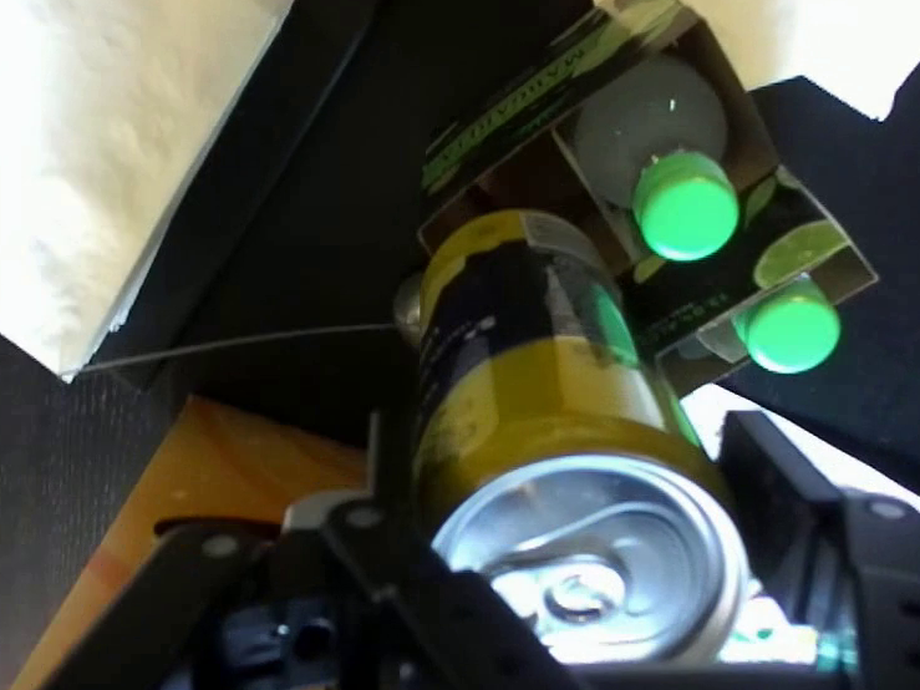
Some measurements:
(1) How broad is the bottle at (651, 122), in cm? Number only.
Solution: 4.0
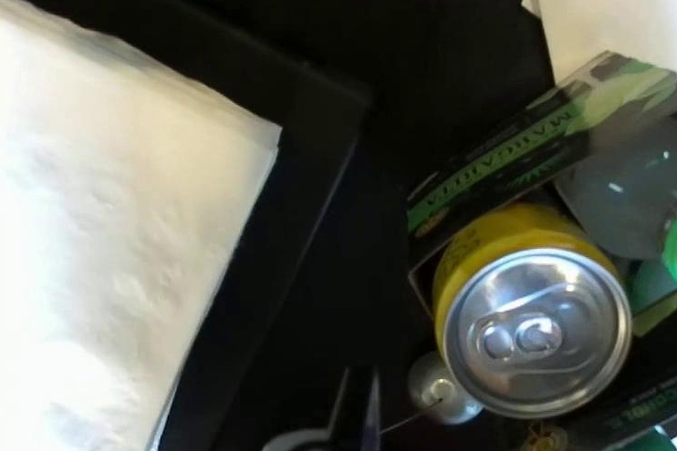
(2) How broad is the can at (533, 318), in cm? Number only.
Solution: 5.5
